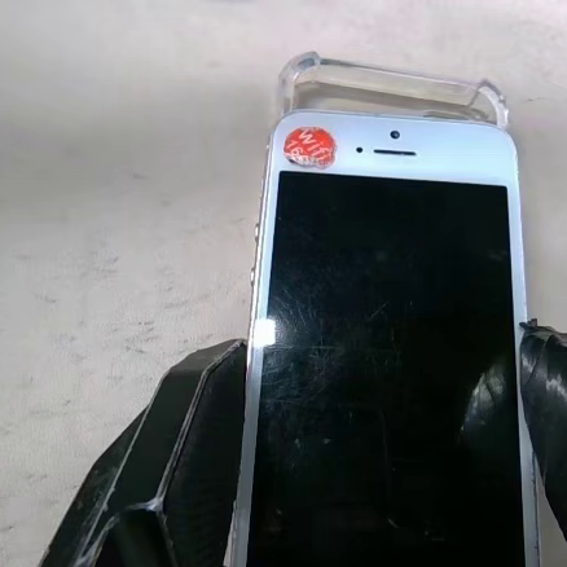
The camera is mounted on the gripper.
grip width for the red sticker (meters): 0.011
